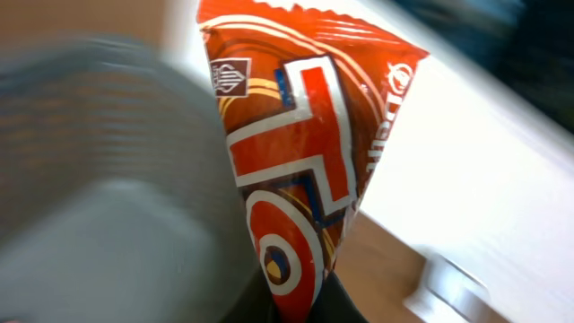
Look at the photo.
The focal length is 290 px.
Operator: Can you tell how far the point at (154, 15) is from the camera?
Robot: 54.4 centimetres
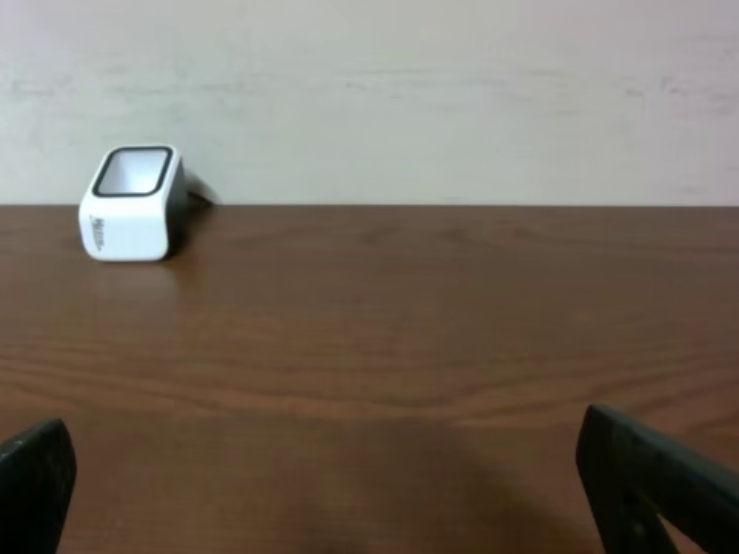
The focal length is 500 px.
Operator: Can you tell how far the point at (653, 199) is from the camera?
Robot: 60.1 centimetres
